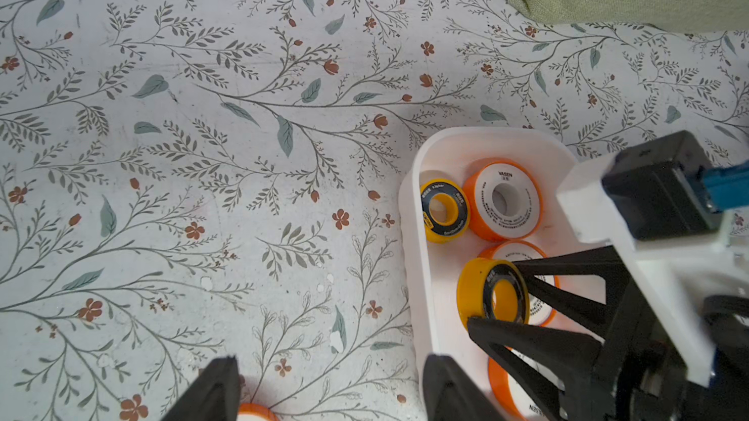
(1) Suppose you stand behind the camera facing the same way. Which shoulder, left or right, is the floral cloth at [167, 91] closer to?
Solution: Left.
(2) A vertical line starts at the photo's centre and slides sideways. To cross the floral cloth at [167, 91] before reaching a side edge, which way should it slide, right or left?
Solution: Left.
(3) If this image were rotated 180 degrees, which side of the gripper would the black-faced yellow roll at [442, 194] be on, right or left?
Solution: Left.
